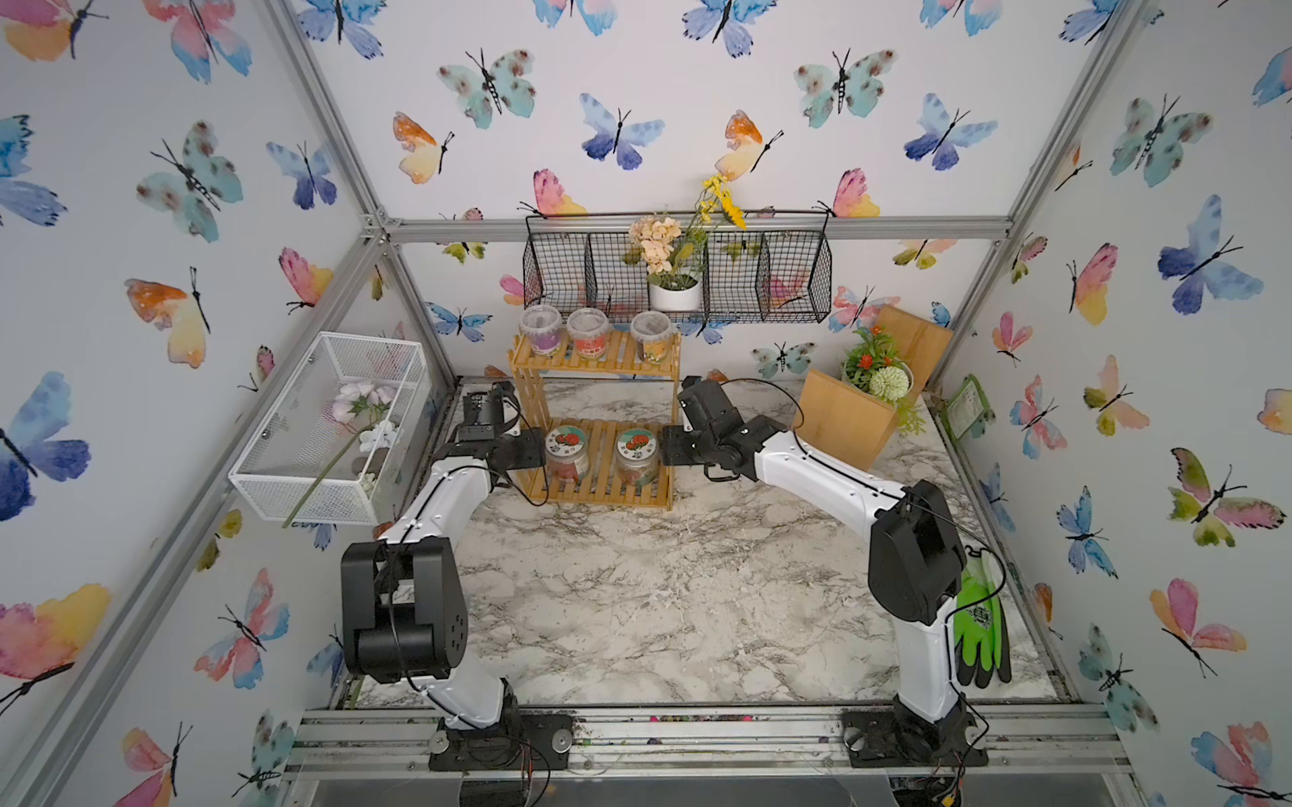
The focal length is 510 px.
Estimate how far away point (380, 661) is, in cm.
46.0
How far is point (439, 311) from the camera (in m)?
1.120
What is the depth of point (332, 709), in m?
0.830
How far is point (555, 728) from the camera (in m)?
0.768
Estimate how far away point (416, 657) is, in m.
0.462
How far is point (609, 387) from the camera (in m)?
1.231
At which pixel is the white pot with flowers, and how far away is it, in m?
(670, 249), 0.837 m
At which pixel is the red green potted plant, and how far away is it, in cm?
(874, 368), 93.8 cm
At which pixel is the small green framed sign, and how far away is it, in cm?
(970, 403), 112.1 cm
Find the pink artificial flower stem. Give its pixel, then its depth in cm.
(356, 404), 75.4 cm
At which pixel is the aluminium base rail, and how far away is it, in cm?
(1044, 741), 76.4 cm
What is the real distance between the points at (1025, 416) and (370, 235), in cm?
125.3
